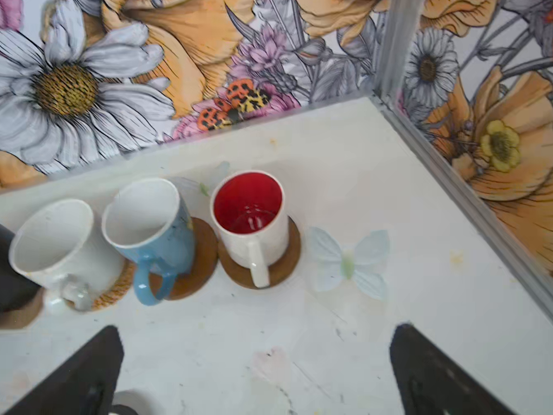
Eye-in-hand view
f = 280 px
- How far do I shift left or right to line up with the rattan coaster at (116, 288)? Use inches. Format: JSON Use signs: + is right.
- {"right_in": -7.1}
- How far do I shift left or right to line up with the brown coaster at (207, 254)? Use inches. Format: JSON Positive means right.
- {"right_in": -2.4}
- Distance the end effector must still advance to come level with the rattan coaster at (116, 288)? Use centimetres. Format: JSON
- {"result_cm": 20.8}
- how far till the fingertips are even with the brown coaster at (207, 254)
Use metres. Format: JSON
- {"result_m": 0.225}
